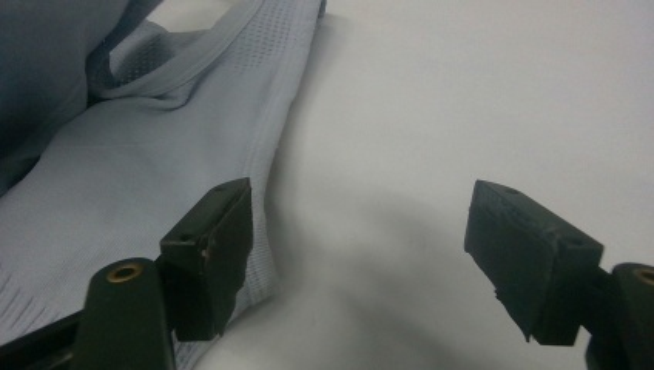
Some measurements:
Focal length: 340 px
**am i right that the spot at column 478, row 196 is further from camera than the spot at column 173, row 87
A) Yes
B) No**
B

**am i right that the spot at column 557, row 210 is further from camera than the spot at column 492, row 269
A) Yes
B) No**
A

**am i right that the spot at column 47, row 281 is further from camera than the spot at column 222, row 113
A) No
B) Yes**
A

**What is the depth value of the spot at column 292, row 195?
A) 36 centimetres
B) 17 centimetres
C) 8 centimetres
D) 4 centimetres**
B

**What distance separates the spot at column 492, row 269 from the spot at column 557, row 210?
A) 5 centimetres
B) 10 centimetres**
B

